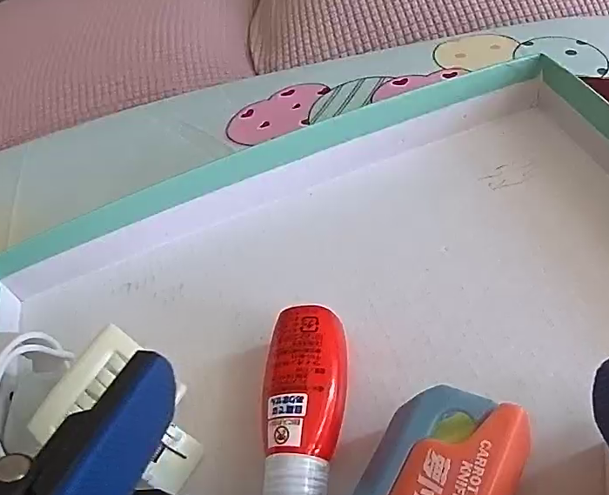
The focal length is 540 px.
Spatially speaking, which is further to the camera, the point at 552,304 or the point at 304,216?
the point at 304,216

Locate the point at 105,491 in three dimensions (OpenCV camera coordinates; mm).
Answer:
(-37, 44, 85)

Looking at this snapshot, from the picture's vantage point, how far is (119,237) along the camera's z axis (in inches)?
9.24

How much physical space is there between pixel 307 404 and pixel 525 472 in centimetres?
6.9

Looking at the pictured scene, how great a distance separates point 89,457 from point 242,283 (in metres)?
0.137

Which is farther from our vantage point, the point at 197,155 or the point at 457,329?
the point at 197,155

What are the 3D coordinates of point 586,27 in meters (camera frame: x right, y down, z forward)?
(0.184, -0.145, 0.296)

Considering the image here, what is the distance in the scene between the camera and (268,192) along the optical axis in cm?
23.9

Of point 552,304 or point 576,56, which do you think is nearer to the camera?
point 552,304

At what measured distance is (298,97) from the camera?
302 mm

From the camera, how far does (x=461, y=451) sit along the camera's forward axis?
0.435ft

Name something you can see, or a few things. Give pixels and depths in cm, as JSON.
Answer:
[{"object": "teal-rimmed tray", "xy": [240, 190], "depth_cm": 23.5}, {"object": "red bottle", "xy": [304, 391], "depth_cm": 15.8}, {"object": "orange knife case", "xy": [440, 486], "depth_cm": 12.8}, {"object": "cream plug adapter", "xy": [92, 372], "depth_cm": 16.9}]

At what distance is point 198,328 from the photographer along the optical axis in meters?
0.208

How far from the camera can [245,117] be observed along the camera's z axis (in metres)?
0.301

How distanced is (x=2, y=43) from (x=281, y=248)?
0.514m

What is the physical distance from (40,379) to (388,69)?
24.8 cm

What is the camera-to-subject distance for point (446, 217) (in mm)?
213

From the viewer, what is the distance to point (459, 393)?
14.5 centimetres
